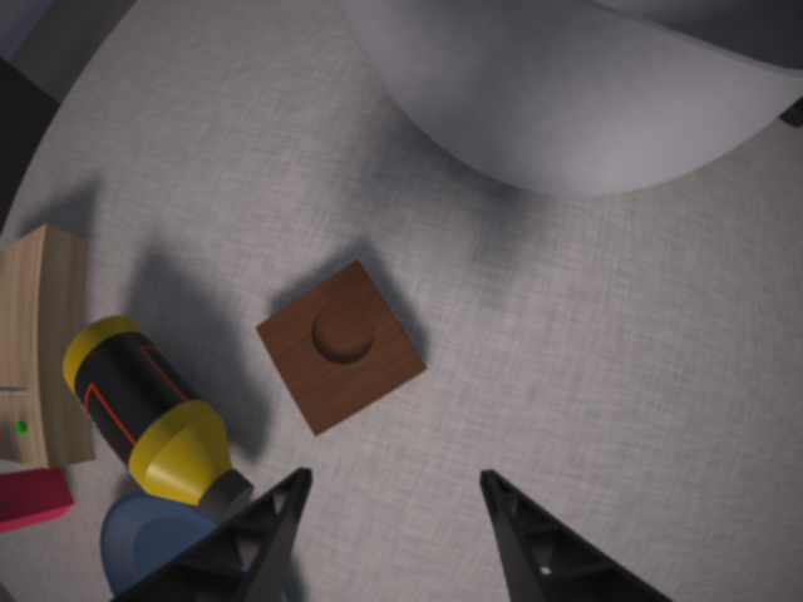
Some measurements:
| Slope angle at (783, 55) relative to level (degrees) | 88° |
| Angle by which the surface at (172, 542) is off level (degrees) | 0° |
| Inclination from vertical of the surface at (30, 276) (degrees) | 90° |
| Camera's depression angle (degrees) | 78° |
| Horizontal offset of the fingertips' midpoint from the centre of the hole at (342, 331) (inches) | 2.6 inches |
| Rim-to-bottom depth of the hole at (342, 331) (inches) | 0.2 inches |
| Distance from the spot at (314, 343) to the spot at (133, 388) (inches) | 3.8 inches |
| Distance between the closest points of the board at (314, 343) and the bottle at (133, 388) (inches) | 1.6 inches |
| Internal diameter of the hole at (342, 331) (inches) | 1.3 inches |
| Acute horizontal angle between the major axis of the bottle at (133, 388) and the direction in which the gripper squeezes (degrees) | 36° |
